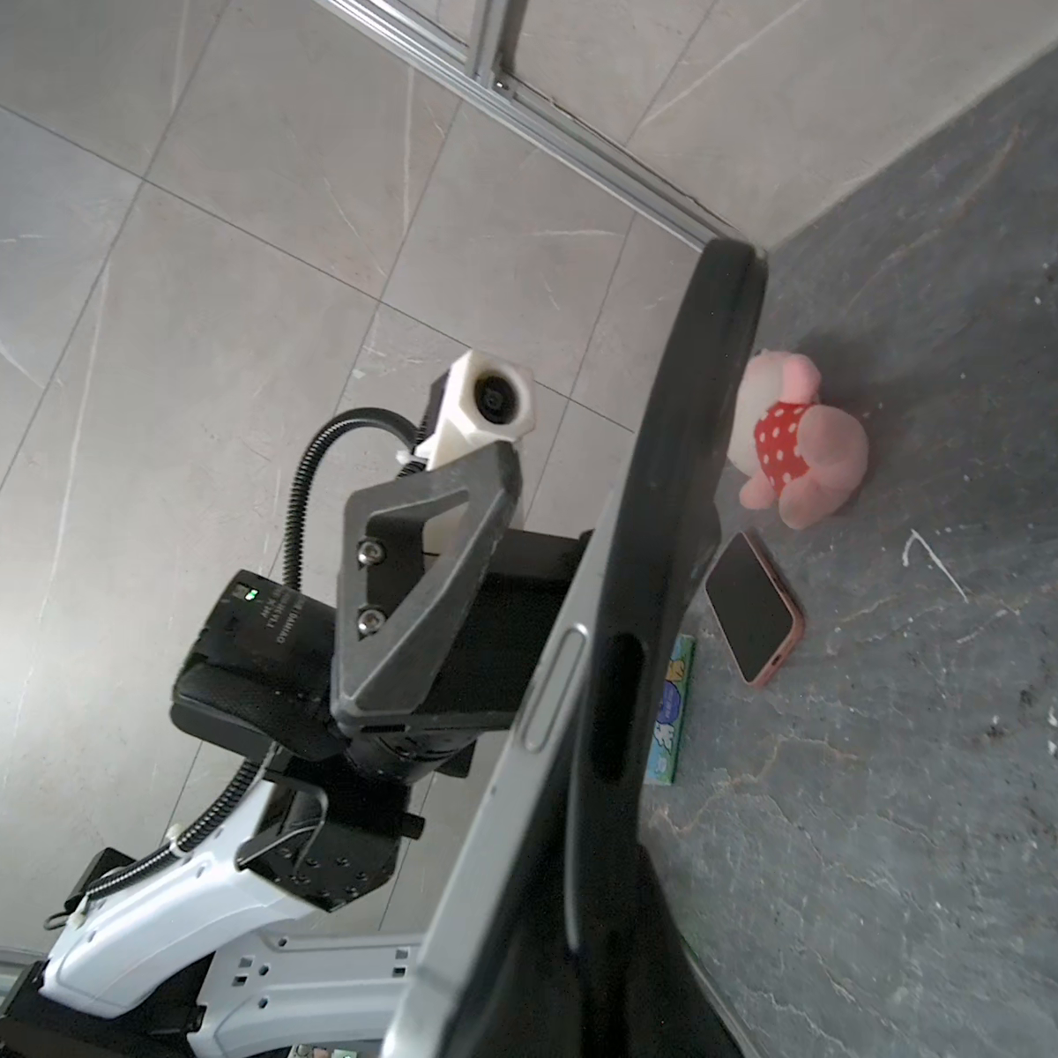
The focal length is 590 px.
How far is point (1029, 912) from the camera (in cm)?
27.0
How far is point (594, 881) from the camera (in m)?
0.073
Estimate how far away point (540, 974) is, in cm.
6.4
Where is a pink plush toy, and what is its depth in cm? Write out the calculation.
Location: (796, 443)
Endpoints: (786, 524), (813, 362)
Size in the image = √((813 - 786)² + (524 - 362)²) = 164 px
Physical size ≈ 12.5 cm
Distance = focal length × physical size / size in the image = 590 × 12.5 / 164 = 45.0 cm
